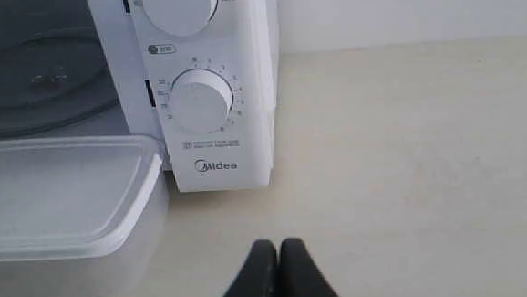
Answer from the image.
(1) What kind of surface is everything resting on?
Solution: A plain, light beige tabletop or counter.
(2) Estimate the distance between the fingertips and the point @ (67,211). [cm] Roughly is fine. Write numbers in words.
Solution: Twenty-four centimetres.
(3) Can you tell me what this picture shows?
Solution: A white Midea microwave with its door open stands on a pale surface, with the dark tips of a gripper at the bottom edge.
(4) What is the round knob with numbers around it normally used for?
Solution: It is normally turned to set a timer.
